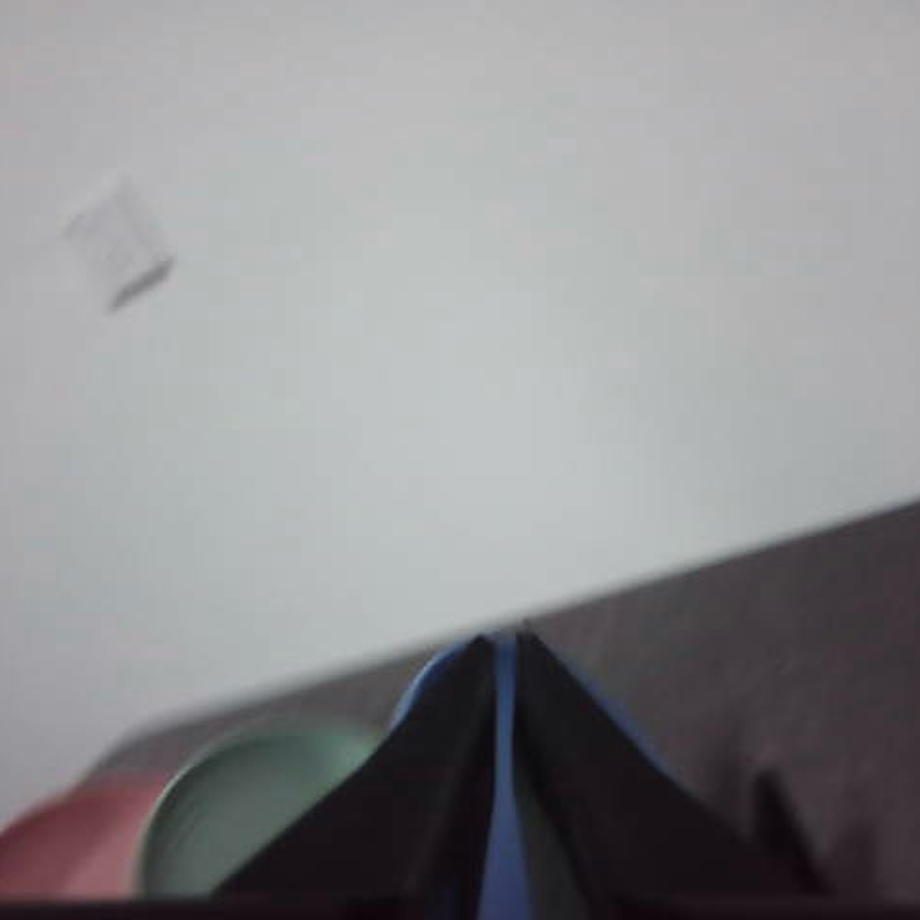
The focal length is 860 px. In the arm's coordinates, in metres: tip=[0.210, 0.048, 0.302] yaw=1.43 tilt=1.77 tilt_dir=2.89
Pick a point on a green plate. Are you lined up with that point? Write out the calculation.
Green plate: pixel (255, 804)
Going straight down, the gripper lands: below the image
Error right in the image: about -0.209 m
Error up in the image: about 0.316 m
Image right, in the arm's axes = (cos(yaw), sin(yaw)) = (cos(1.43), sin(1.43)) = (0.140, 0.990)
Image up, in the arm's axes = (-sin(yaw), cos(yaw)) = (-0.990, 0.140)
Move = error right * image right + error up * image up = -0.209 * (0.140, 0.990) + 0.316 * (-0.990, 0.140) = (-0.342, -0.163) m
Goal = tip + move = (0.210, 0.048) + (-0.342, -0.163) = (-0.132, -0.115) m
Length of the move = sqrt((-0.342)^2 + (-0.163)^2) = 0.379 m
Lined up (within 0.02 m)? 0.379 >= 0.02, so no
